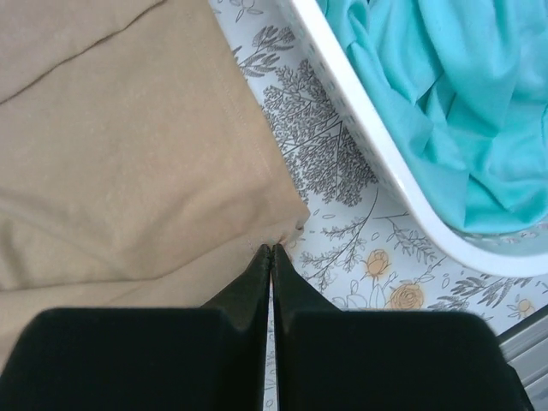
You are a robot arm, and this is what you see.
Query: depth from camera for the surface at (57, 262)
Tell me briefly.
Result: Maybe 220 millimeters.
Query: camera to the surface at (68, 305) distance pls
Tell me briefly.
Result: About 218 millimeters from the camera.
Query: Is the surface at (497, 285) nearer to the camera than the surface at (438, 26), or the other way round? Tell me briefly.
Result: The surface at (438, 26), by the look of it.
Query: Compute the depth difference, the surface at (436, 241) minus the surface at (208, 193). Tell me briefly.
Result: Estimated -68 millimeters.
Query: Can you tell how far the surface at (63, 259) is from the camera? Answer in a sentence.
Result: I'd say 220 millimeters.
